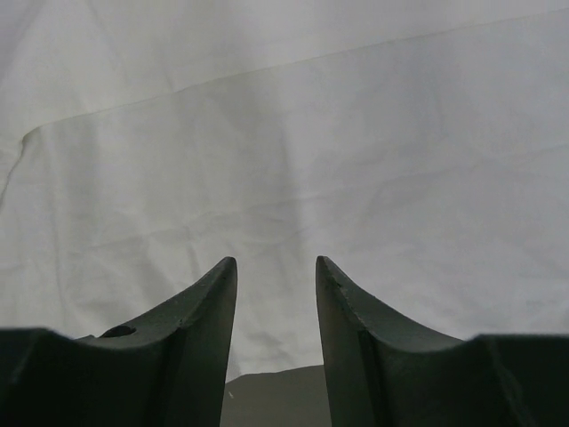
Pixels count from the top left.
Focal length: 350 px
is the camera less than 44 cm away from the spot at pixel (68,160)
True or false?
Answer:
true
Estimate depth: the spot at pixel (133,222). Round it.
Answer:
22 cm
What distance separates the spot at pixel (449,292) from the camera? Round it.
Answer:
21 cm
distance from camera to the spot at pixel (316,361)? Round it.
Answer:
23 cm
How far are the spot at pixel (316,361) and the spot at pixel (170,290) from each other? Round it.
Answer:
11 cm
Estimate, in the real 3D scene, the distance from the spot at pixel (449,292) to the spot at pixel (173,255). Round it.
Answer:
17 cm
